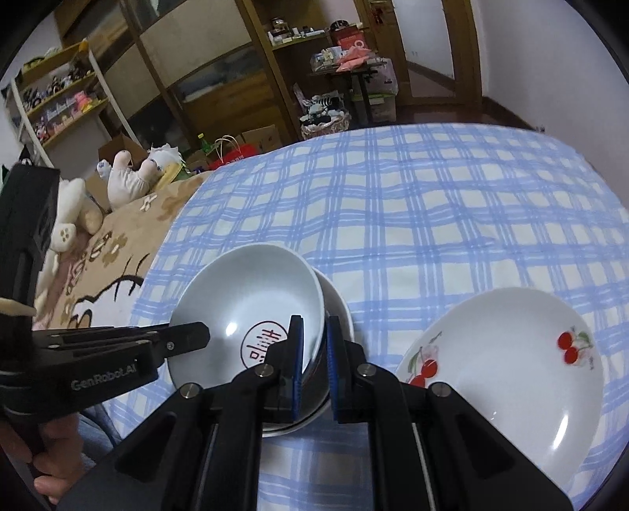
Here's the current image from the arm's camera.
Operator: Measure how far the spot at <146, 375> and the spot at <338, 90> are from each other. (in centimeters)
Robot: Around 166.7 cm, point to point.
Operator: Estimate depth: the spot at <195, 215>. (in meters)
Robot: I'd estimate 0.400 m.
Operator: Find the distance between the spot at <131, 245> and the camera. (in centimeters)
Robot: Somewhere near 45.5 cm.
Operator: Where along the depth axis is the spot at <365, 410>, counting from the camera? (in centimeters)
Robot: 6.5 cm from the camera.
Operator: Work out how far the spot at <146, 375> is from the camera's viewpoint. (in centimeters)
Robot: Somewhere near 7.8 cm.
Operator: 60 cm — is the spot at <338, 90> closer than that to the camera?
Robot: no
